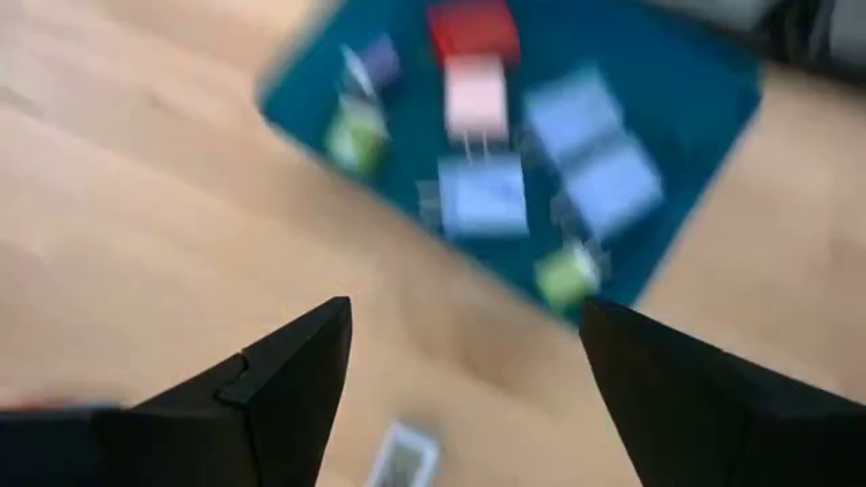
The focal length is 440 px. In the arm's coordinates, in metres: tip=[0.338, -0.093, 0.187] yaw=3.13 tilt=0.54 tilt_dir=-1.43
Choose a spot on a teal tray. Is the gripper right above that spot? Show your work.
Teal tray: at (684, 80)
Going straight down, the gripper lands at: (471, 315)
Error right in the picture ≈ 0.148 m
Error up in the picture ≈ 0.161 m
Picture right, in the arm's axes = (cos(yaw), sin(yaw)) = (cos(3.13), sin(3.13)) = (-1.000, 0.012)
Picture up, in the arm's axes = (-sin(yaw), cos(yaw)) = (-0.012, -1.000)
Move = error right · picture right + error up · picture up = 0.148 · (-1.000, 0.012) + 0.161 · (-0.012, -1.000) = (-0.150, -0.159) m
Target = tip + move = (0.338, -0.093) + (-0.150, -0.159) = (0.188, -0.252) m
Length of the move = √((-0.150)² + (-0.159)²) = 0.219 m
Lined up (within 0.02 m)? 0.219 ≥ 0.02, so no
